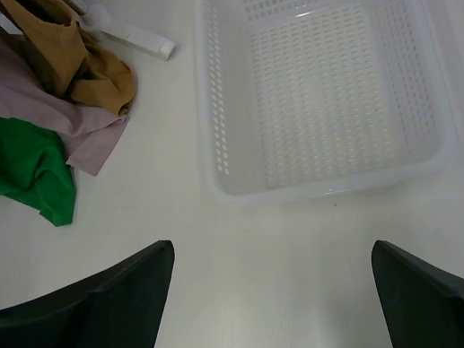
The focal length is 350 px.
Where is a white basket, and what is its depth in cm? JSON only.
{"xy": [322, 98], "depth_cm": 49.2}
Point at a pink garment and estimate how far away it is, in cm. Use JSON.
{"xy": [89, 131], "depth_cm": 55.5}
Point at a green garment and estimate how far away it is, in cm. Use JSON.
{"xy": [27, 171], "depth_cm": 55.6}
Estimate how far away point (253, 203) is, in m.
0.380
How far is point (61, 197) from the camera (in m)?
0.551
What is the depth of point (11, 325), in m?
0.064
